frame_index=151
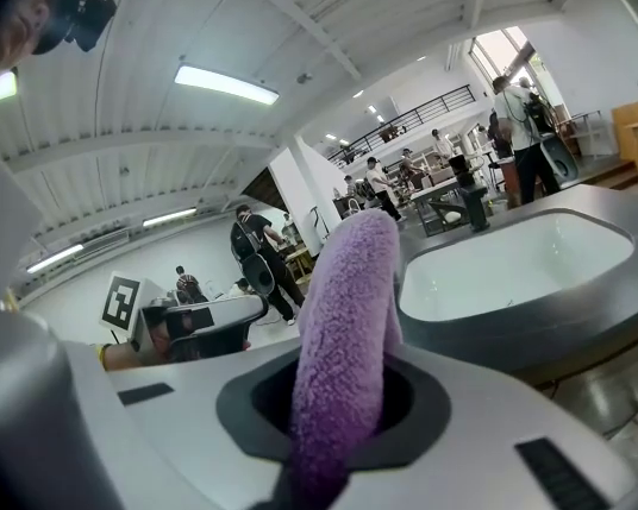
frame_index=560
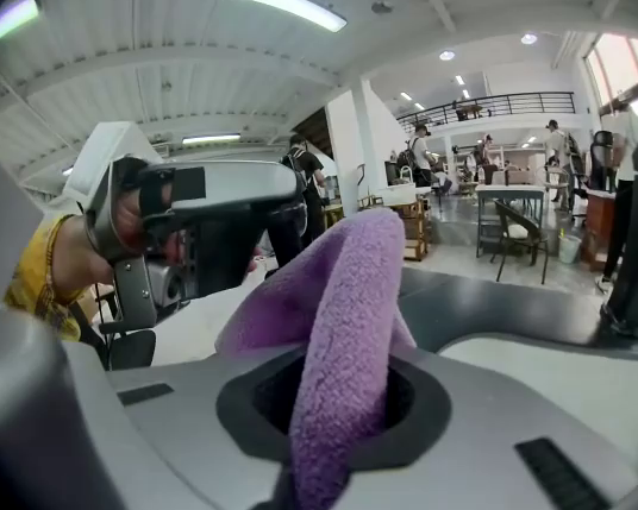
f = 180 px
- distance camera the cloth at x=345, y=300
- 6.8 cm
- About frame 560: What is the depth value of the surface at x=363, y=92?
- 201.5 cm
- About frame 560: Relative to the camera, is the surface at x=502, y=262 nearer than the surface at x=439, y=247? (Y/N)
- Y
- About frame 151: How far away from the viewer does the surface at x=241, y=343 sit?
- 19.3 cm
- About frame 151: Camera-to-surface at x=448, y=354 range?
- 15.4 cm
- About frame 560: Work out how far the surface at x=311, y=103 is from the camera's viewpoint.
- 275.5 cm
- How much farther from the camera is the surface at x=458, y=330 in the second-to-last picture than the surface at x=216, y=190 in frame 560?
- 8.2 cm
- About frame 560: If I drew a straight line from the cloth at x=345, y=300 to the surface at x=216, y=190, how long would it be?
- 8.8 cm
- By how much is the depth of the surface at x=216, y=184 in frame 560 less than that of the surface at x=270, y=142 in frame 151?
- 292.6 cm
